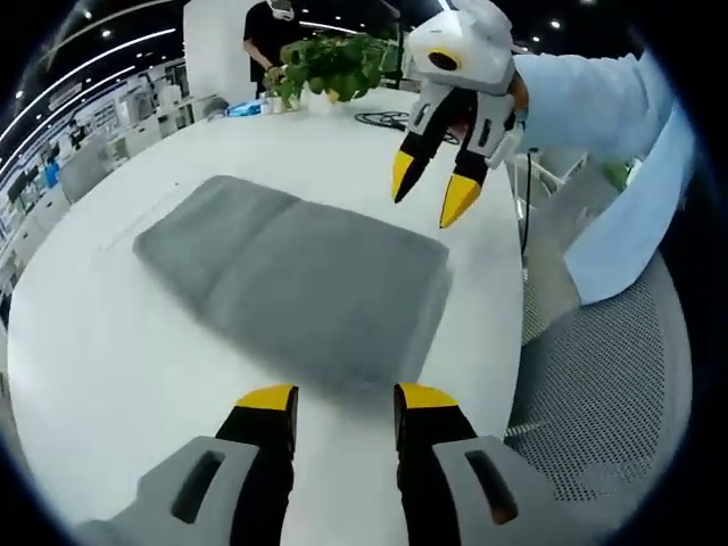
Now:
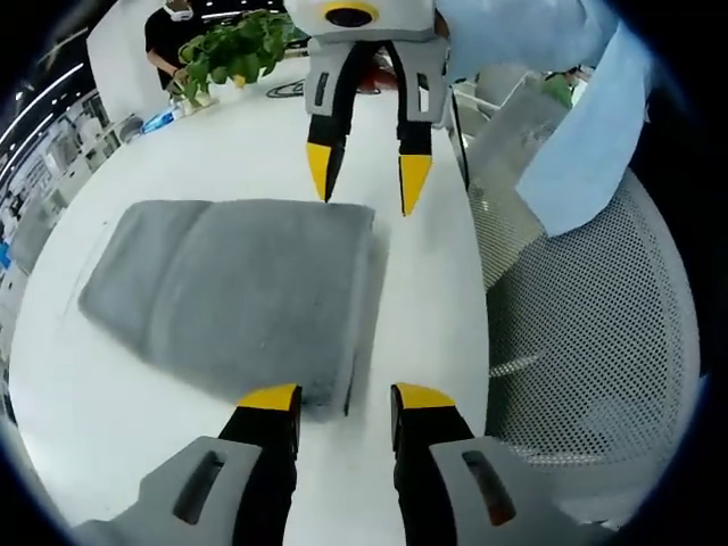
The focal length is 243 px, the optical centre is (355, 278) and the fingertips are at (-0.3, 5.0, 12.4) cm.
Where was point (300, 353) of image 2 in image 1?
[365, 353]
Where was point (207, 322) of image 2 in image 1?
[280, 303]
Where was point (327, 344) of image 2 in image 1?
[390, 351]
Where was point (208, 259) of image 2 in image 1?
[291, 248]
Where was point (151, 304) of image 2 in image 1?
[221, 271]
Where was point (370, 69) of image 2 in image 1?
[464, 116]
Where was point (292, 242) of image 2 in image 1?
[374, 256]
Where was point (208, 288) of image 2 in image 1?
[286, 273]
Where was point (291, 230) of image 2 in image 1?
[374, 244]
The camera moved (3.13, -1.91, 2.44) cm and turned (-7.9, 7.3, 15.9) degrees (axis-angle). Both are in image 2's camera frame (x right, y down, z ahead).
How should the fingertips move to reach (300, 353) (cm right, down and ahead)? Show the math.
In image 1: (365, 353)
Lens distortion: too large to triangulate
Depth ~ 14.7 cm
Right of the camera ~ -3.5 cm
Down from the camera ~ 4.8 cm
Offset = (right, down, depth) - fingertips = (-3.5, 4.8, 14.7) - (-0.3, 5.0, 12.4) = (-3.2, -0.2, 2.3) cm
Between the fingers? no
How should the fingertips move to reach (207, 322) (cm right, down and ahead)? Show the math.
In image 1: (280, 303)
Lens distortion: too large to triangulate
Depth ~ 15.7 cm
Right of the camera ~ -11.2 cm
Down from the camera ~ 3.4 cm
Offset = (right, down, depth) - fingertips = (-11.2, 3.4, 15.7) - (-0.3, 5.0, 12.4) = (-10.9, -1.6, 3.3) cm
Between the fingers? no
